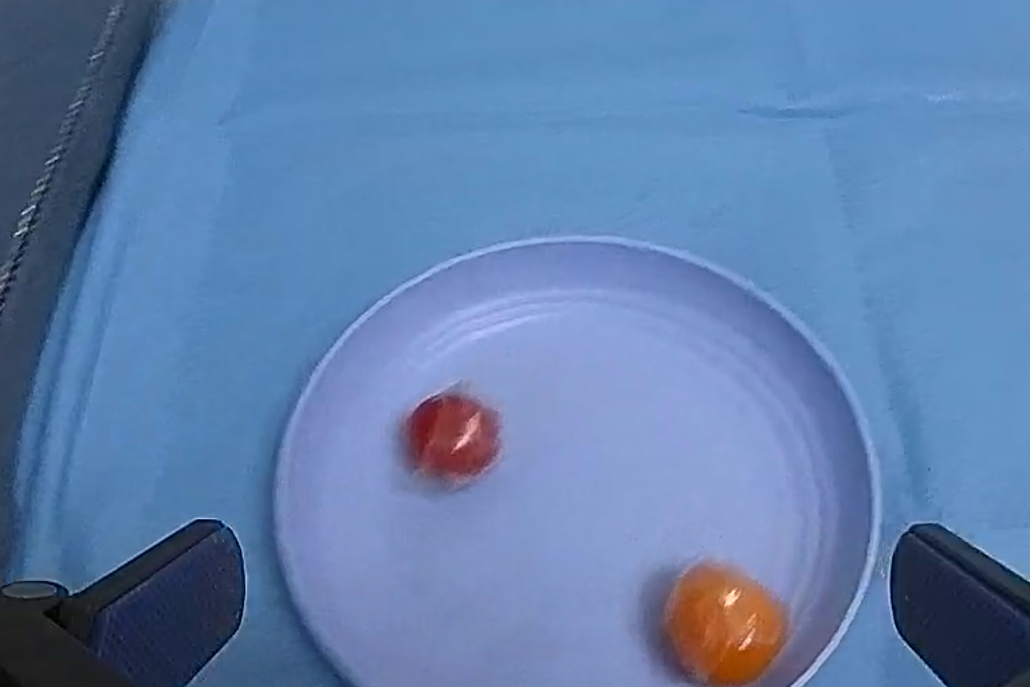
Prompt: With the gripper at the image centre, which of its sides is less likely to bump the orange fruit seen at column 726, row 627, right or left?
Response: left

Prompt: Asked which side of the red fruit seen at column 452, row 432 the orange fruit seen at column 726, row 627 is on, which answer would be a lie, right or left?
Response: left

